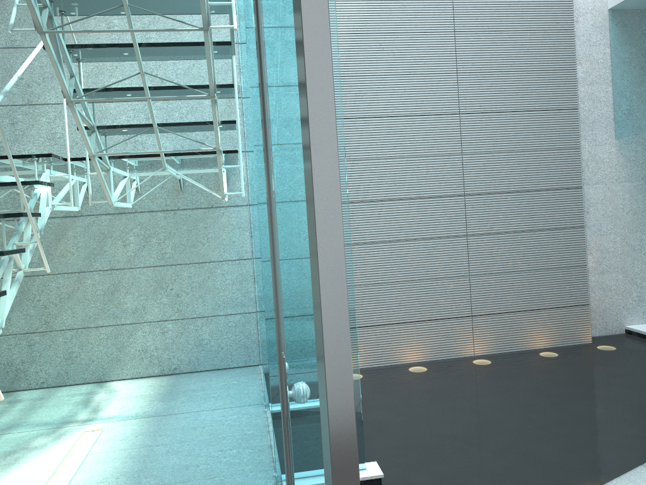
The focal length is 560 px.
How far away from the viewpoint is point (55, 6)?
2.39 m

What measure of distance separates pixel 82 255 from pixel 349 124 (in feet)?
7.06

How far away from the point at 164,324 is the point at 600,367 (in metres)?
3.09

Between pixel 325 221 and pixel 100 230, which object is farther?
pixel 100 230

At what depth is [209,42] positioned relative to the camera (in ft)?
7.60

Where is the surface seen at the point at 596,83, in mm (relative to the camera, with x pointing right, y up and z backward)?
(2271, 1162, -4642)

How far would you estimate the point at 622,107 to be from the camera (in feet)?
15.0

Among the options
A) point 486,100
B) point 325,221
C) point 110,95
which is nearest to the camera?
point 325,221

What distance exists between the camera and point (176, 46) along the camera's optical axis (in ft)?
8.47

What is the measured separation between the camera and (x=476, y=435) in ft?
9.35

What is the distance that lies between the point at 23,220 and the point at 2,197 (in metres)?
1.46

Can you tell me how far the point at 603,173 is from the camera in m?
4.66

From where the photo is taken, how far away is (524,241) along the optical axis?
4.36 meters

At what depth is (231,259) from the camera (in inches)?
165

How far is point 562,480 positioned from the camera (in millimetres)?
2344

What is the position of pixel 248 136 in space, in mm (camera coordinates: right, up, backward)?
(-379, 444, -2859)

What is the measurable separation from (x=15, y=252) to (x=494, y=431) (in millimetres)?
2437

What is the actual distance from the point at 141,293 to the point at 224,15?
214 cm

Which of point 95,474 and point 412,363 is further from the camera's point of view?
point 412,363

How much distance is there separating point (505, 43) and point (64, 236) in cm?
360

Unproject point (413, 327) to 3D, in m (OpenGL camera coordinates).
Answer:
(0.68, -0.79, -4.23)

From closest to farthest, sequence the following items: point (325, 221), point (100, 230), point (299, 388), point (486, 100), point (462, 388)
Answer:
point (325, 221) → point (299, 388) → point (462, 388) → point (100, 230) → point (486, 100)

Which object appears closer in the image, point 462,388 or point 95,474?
point 95,474
